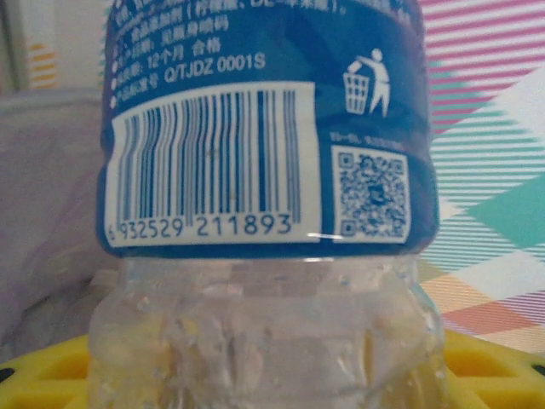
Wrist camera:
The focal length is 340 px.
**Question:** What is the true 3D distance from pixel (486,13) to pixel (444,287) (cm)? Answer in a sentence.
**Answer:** The distance from pixel (486,13) to pixel (444,287) is 34.3 cm.

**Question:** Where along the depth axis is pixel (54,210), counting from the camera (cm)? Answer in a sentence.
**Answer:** Pixel (54,210) appears at a camera distance of 19.5 cm.

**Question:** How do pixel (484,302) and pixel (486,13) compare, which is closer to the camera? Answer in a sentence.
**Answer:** Of pixel (486,13) and pixel (484,302), the one nearer the lens is pixel (486,13).

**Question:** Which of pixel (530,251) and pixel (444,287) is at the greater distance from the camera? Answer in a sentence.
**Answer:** Of pixel (530,251) and pixel (444,287), the one with the larger depth is pixel (444,287).

